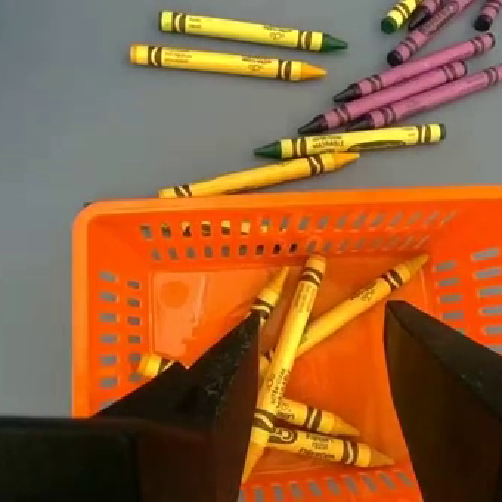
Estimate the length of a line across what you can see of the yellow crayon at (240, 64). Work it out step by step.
Real span ≈ 9.2 cm
Edges: (130, 53), (325, 74)
Span in pixels = √((325 − 130)² + (74 − 53)²) = 196 px
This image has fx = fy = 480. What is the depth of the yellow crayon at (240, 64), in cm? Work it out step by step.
Depth = focal length × real span / span in pixels = 480 × 9.2 / 196 = 22.5 cm
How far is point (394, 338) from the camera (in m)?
0.10
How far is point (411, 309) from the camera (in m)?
0.10
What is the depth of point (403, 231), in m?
0.19
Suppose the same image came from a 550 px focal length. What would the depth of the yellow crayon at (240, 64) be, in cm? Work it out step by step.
Depth = focal length × real span / span in pixels = 550 × 9.2 / 196 = 25.8 cm
